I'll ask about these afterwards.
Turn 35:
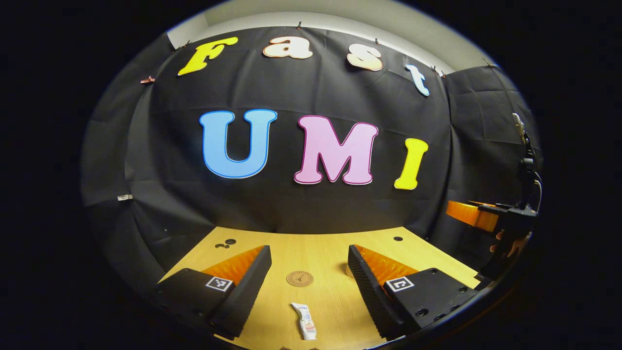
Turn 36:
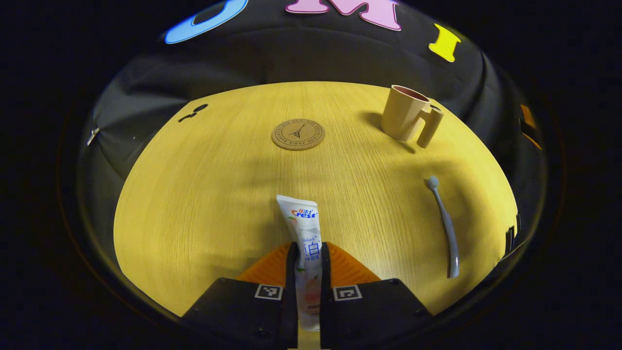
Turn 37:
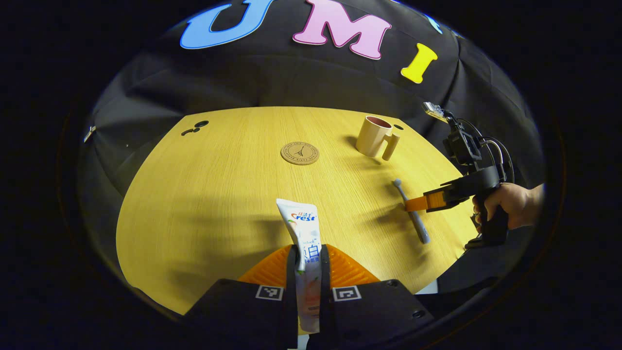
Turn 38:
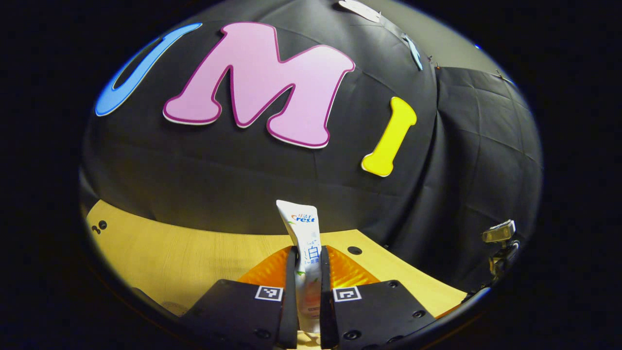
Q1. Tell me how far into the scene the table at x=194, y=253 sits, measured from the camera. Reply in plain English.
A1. The table at x=194, y=253 appears at a camera distance of 24.1 cm.

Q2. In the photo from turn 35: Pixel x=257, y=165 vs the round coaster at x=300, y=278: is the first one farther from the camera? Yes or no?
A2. Yes

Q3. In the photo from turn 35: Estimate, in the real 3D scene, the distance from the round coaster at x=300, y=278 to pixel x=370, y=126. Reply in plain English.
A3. The distance separating the round coaster at x=300, y=278 and pixel x=370, y=126 is roughly 73.1 cm.

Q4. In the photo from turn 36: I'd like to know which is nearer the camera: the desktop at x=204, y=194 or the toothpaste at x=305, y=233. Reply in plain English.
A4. Measured from the camera, the closer of the desktop at x=204, y=194 and the toothpaste at x=305, y=233 is the toothpaste.

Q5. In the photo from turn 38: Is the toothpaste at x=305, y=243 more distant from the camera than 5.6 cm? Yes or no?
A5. Yes

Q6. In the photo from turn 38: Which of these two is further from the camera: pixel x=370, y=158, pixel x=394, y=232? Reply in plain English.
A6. When pixel x=370, y=158 and pixel x=394, y=232 are compared by camera distance, the farther is pixel x=394, y=232.

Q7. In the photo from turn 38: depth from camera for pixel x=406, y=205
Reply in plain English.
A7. In camera coordinates, pixel x=406, y=205 has a depth of 64.4 cm.

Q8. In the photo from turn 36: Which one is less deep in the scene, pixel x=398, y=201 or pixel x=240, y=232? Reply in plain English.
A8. Of pixel x=398, y=201 and pixel x=240, y=232, nearest the camera position is pixel x=240, y=232.

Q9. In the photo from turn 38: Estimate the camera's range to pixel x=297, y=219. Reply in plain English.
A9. The distance between the lens and pixel x=297, y=219 is 13.9 cm.

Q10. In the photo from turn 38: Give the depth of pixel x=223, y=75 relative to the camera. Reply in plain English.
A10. The camera sees pixel x=223, y=75 at a depth of 18.5 cm.

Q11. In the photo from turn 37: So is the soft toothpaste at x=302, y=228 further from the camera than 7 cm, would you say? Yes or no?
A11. Yes

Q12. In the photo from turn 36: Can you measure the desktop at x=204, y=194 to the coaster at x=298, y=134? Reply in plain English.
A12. The real-world distance between the desktop at x=204, y=194 and the coaster at x=298, y=134 is approximately 18.1 cm.

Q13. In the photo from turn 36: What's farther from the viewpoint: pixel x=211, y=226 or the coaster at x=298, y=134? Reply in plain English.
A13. Of pixel x=211, y=226 and the coaster at x=298, y=134, the more remote from the camera is the coaster at x=298, y=134.

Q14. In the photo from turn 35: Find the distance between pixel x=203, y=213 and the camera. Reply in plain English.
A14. Measured from the camera, pixel x=203, y=213 is 61.3 cm away.

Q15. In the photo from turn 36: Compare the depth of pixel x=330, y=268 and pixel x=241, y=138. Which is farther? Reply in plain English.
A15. Looking at pixel x=330, y=268 and pixel x=241, y=138, the one further back is pixel x=241, y=138.

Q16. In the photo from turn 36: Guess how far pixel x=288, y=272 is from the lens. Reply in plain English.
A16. The camera sees pixel x=288, y=272 at a depth of 8.7 cm.

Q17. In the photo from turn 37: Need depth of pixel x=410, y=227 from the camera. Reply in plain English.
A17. The estimated depth of pixel x=410, y=227 from the camera is 25.9 cm.

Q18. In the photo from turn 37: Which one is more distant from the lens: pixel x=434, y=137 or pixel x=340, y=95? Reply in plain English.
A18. Between pixel x=434, y=137 and pixel x=340, y=95, the object deeper in the scene is pixel x=434, y=137.

